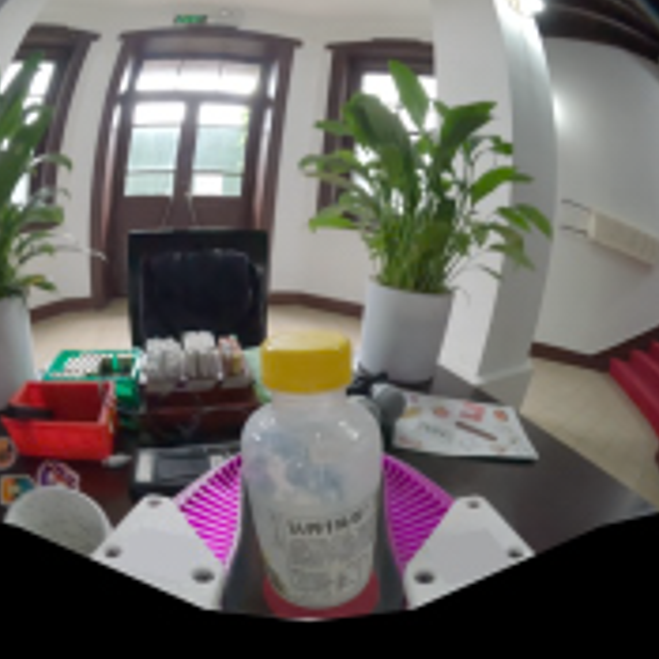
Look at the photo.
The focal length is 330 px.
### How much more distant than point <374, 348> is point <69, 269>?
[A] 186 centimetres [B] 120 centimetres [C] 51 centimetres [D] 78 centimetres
A

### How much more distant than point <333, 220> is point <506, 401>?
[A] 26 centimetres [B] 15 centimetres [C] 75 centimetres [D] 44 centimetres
C

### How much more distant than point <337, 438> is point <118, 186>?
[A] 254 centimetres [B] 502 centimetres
A

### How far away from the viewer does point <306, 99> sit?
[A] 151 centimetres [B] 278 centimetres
B

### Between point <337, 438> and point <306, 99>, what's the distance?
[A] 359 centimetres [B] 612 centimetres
A

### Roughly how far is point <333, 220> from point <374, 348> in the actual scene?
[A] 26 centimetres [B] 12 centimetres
A

